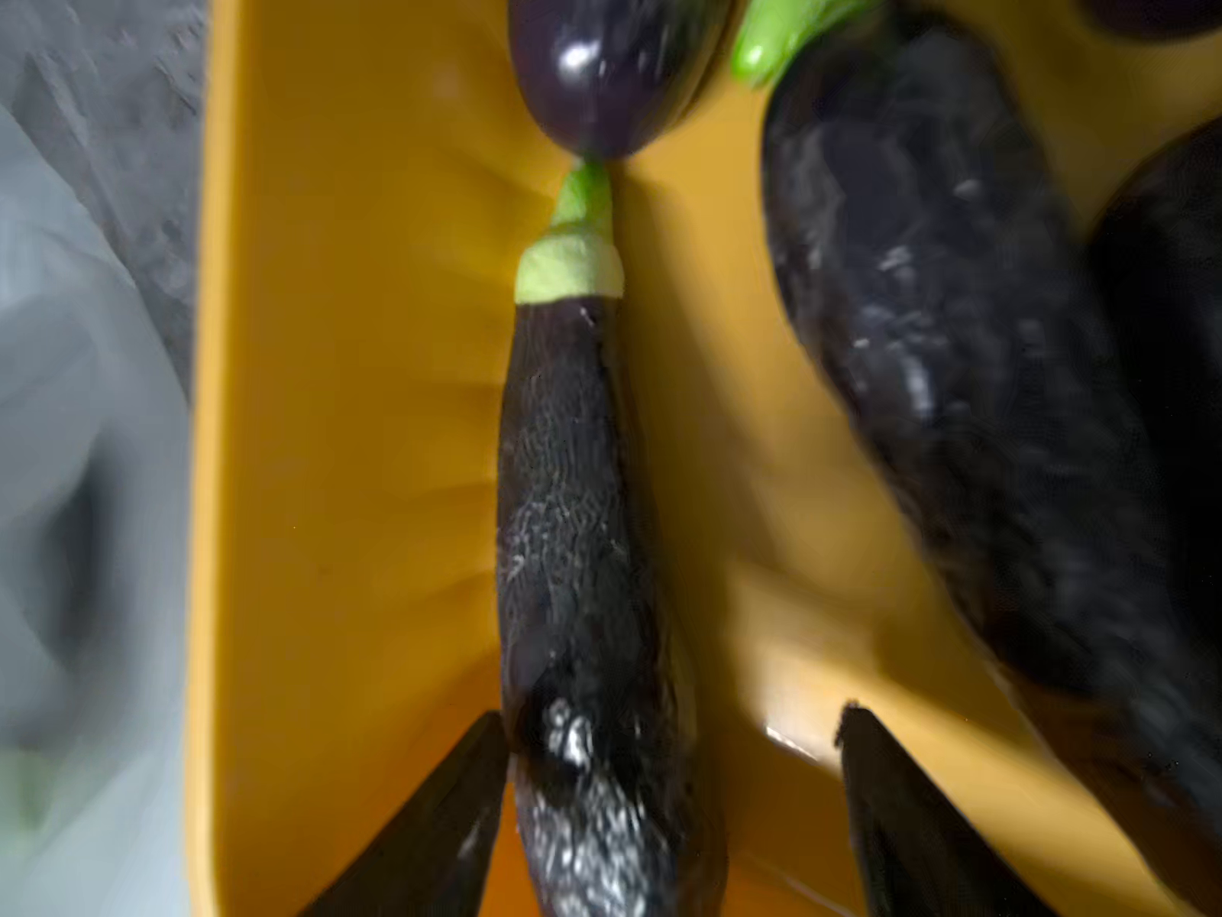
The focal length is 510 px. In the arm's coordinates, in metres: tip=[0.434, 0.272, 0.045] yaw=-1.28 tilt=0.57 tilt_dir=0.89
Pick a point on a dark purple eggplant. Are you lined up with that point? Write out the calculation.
Dark purple eggplant: pixel (606, 59)
Going straight down, the gripper lands at: (683, 742)
Error right in the picture ≈ -0.013 m
Error up in the picture ≈ 0.114 m
Picture right, in the arm's axes = (cos(yaw), sin(yaw)) = (cos(-1.28), sin(-1.28)) = (0.287, -0.958)
Picture up, in the arm's axes = (-sin(yaw), cos(yaw)) = (0.958, 0.287)
Move = error right * picture right + error up * picture up = -0.013 * (0.287, -0.958) + 0.114 * (0.958, 0.287) = (0.105, 0.045) m
Target = tip + move = (0.434, 0.272) + (0.105, 0.045) = (0.539, 0.317) m
Distance to move = sqrt(0.105^2 + 0.045^2) = 0.114 m
Lined up (within 0.02 m)? 0.114 >= 0.02, so no
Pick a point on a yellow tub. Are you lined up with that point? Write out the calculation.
Yellow tub: pixel (383, 166)
Going straight down, the gripper lands at: (683, 742)
Error right in the picture ≈ -0.053 m
Error up in the picture ≈ 0.098 m
Picture right, in the arm's axes = (cos(yaw), sin(yaw)) = (cos(-1.28), sin(-1.28)) = (0.287, -0.958)
Picture up, in the arm's axes = (-sin(yaw), cos(yaw)) = (0.958, 0.287)
Move = error right * picture right + error up * picture up = -0.053 * (0.287, -0.958) + 0.098 * (0.958, 0.287) = (0.079, 0.079) m
Target = tip + move = (0.434, 0.272) + (0.079, 0.079) = (0.513, 0.351) m
Distance to move = sqrt(0.079^2 + 0.079^2) = 0.112 m
Lined up (within 0.02 m)? 0.112 >= 0.02, so no
